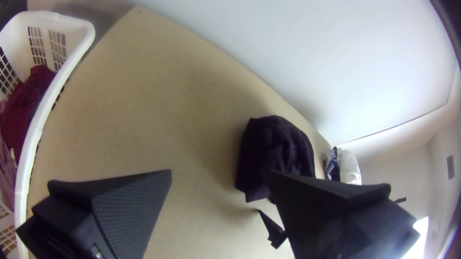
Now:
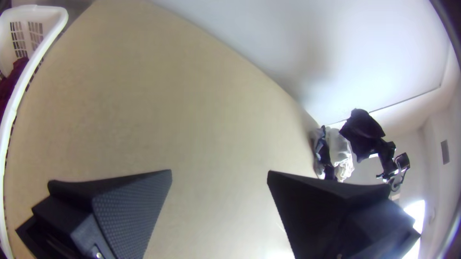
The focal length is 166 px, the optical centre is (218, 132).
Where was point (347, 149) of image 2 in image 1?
[357, 170]
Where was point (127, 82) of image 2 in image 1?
[161, 110]
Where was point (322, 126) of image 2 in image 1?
[334, 148]
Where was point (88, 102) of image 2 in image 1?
[122, 129]
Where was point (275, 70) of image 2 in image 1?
[292, 94]
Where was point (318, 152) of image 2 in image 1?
[329, 173]
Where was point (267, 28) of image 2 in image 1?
[287, 54]
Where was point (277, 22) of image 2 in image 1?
[297, 49]
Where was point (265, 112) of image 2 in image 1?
hidden
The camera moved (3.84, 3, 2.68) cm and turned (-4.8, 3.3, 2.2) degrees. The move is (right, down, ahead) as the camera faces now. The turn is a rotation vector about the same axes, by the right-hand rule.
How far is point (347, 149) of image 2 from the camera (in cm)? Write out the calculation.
In image 1: (357, 170)
Lens distortion: too large to triangulate
Estimated depth: about 61.9 cm
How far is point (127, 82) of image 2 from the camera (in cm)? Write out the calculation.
In image 1: (161, 110)
Lens distortion: too large to triangulate
Estimated depth: about 25.7 cm
